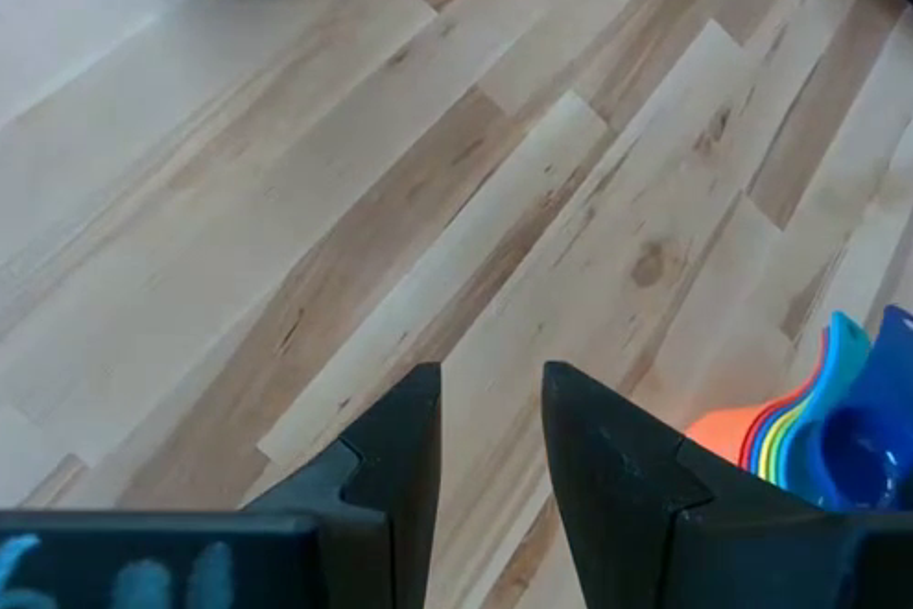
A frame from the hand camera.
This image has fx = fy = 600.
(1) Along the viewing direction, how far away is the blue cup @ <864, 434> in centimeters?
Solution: 29.5 centimetres from the camera.
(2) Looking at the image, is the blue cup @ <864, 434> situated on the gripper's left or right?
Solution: It's right for the blue cup @ <864, 434>.
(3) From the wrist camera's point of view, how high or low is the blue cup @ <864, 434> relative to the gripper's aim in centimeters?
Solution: Move 11.4 centimetres down.
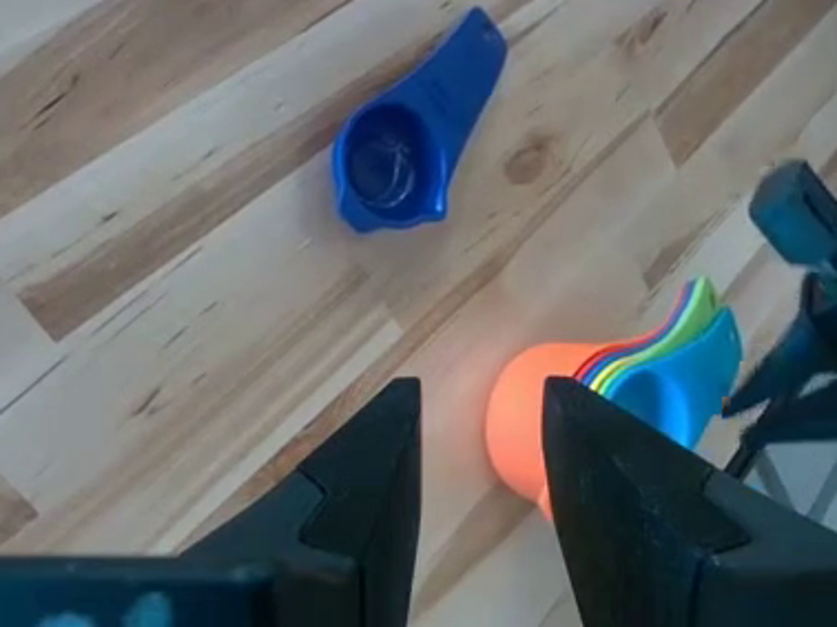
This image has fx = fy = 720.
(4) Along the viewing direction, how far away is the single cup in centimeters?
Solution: 31.1 centimetres from the camera.
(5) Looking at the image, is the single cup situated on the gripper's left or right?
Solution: It's left for the single cup.
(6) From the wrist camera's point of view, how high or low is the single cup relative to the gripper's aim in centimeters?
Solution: Move 1.2 centimetres up.
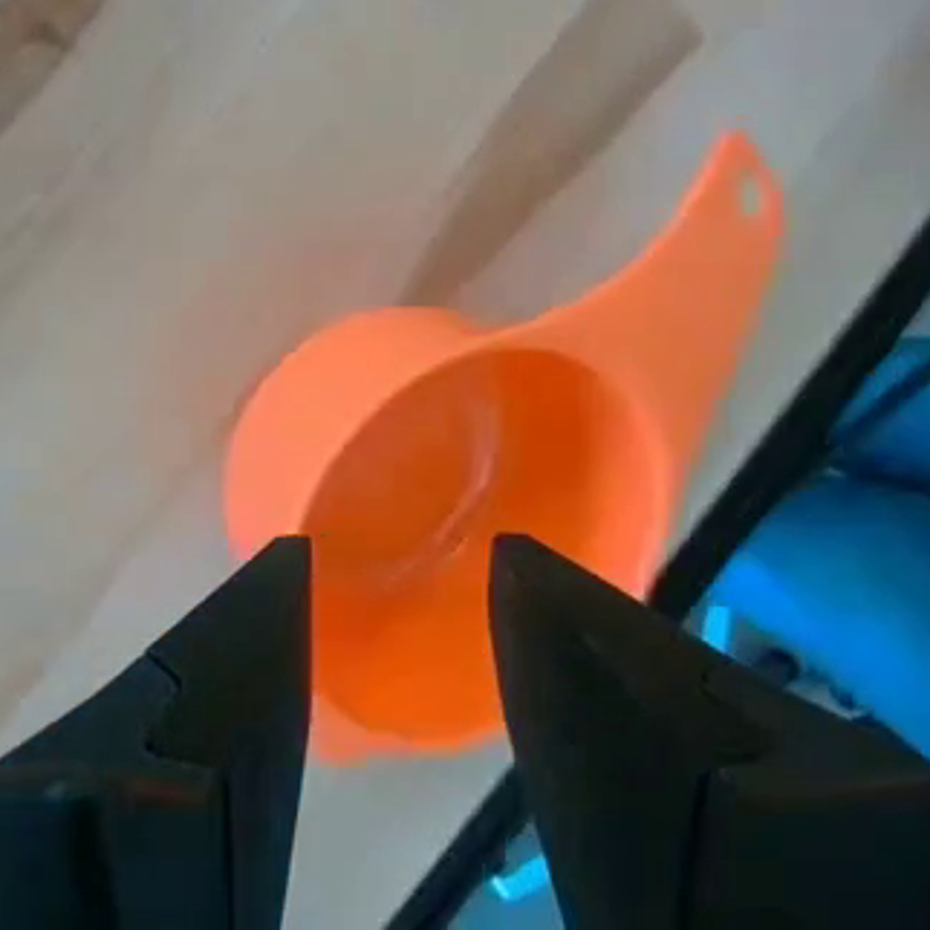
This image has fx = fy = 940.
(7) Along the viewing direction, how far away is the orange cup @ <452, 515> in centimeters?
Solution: 22.2 centimetres from the camera.
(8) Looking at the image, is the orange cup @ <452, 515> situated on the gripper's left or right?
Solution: It's right for the orange cup @ <452, 515>.
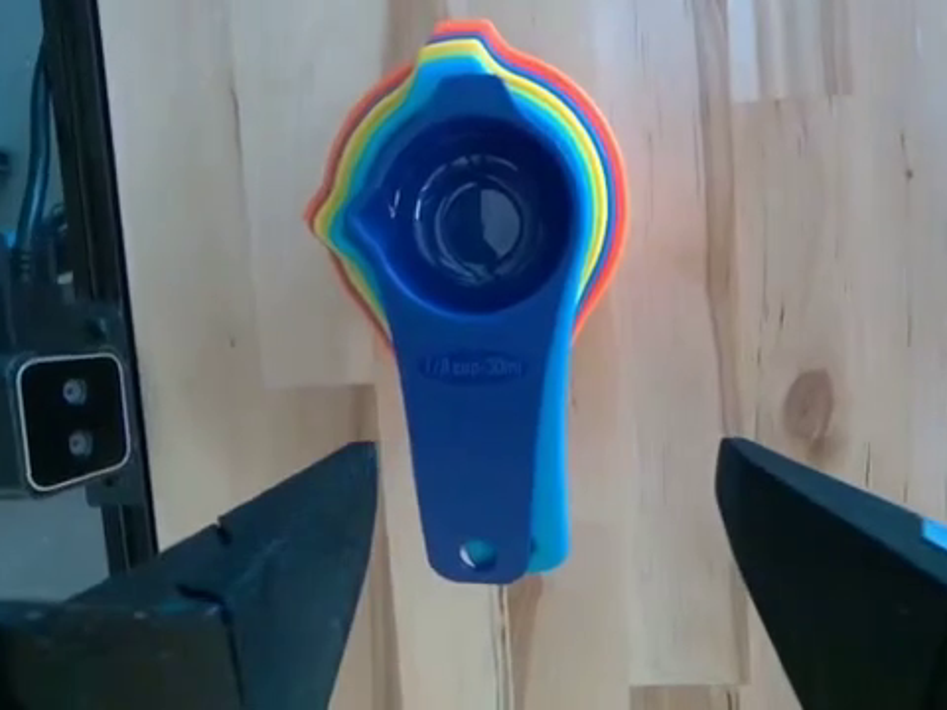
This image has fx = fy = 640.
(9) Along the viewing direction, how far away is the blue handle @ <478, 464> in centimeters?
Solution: 17.0 centimetres from the camera.
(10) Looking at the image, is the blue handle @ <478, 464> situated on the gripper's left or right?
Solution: It's left for the blue handle @ <478, 464>.
